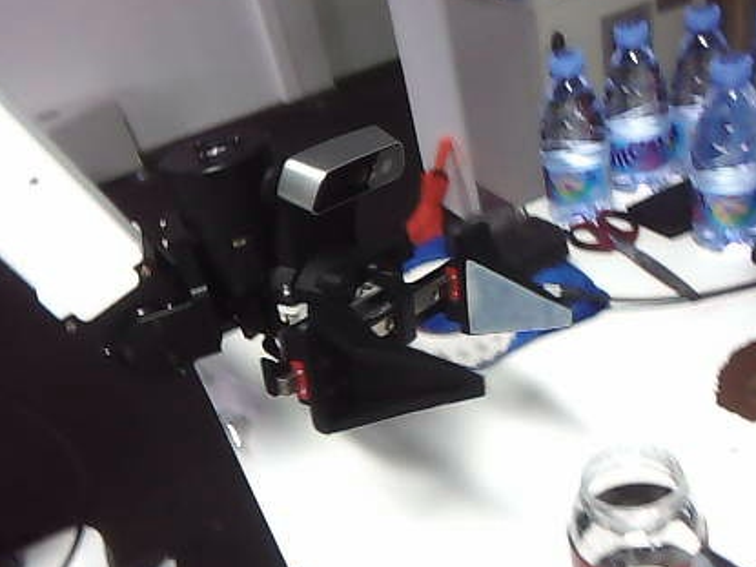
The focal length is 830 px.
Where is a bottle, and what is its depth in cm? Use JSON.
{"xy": [731, 137], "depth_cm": 70.0}
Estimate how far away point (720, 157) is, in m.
0.71
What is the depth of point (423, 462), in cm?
60.4
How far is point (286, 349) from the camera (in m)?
0.37
